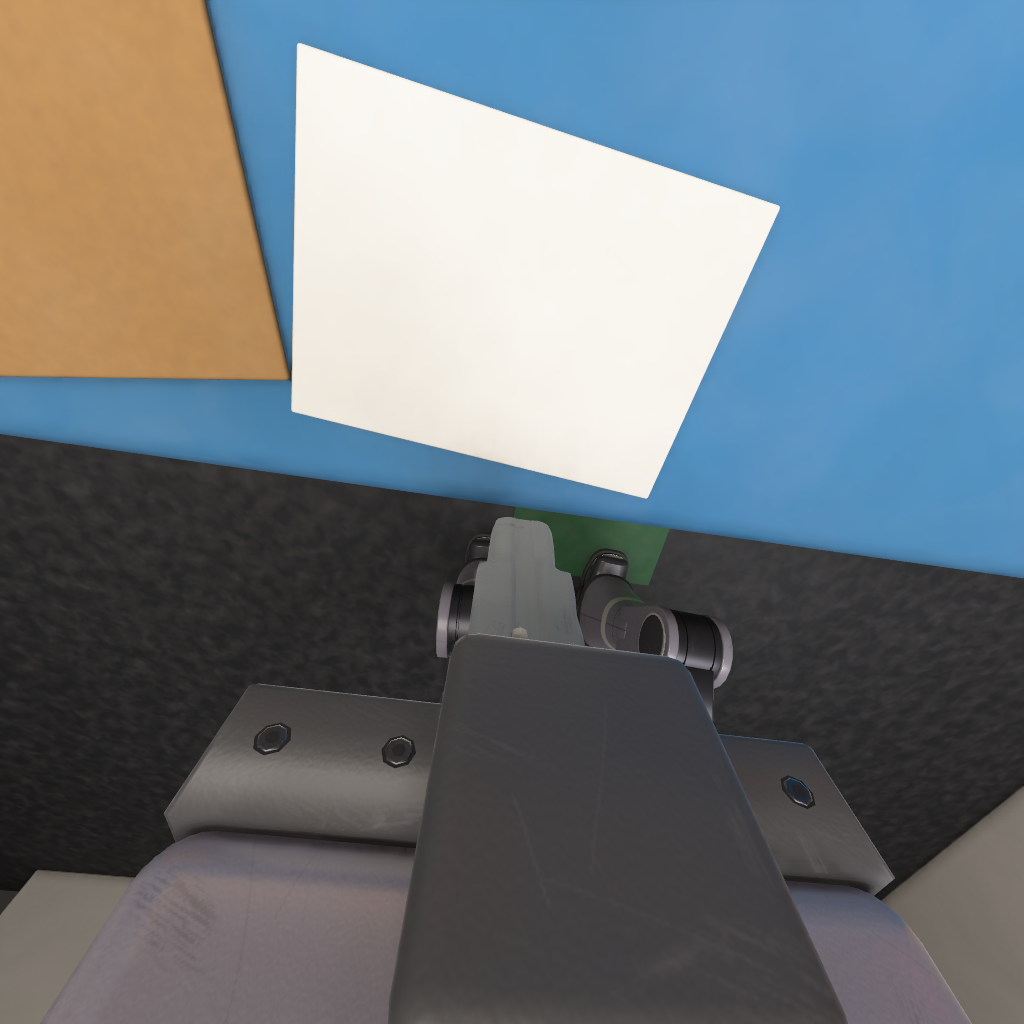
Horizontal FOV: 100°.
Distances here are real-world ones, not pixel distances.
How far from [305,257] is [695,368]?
132mm

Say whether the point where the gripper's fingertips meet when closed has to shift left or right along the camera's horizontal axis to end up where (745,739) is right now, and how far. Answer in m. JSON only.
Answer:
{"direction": "right", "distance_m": 0.038}

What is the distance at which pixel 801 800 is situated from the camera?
0.210ft

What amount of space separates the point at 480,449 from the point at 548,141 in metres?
0.09

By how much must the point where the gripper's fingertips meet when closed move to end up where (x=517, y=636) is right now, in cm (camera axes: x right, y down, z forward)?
(-0.1, 0.2, -10.0)

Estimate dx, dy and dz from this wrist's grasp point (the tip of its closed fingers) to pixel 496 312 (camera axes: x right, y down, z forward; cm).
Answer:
(-0.7, -8.0, -1.8)

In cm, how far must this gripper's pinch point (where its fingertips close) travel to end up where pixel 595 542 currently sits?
89.1

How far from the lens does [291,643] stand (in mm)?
1194

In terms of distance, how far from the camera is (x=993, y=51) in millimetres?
111

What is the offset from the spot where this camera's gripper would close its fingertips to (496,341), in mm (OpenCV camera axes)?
(-7, -72, -14)

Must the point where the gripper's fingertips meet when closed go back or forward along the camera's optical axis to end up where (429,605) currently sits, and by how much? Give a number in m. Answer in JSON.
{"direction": "forward", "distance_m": 0.967}

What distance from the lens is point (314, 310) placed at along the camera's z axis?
140mm

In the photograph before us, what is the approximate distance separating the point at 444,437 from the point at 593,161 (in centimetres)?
9.5

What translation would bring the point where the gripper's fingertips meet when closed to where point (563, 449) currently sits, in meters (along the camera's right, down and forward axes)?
(0.018, -0.038, 0.004)

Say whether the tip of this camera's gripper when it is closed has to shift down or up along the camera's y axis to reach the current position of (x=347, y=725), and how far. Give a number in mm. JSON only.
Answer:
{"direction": "down", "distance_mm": 17}

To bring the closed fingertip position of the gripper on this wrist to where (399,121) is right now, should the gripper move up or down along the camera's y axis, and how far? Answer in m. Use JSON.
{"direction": "up", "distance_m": 0.122}

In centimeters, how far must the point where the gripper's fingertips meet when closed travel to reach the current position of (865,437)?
13.8

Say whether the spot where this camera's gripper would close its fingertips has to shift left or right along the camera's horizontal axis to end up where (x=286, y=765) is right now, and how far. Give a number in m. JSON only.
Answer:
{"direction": "left", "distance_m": 0.032}

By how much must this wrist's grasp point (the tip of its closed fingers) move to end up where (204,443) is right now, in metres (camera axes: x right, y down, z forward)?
(-0.120, -0.041, 0.006)

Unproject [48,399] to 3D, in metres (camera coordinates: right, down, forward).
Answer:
(-0.170, -0.041, 0.156)
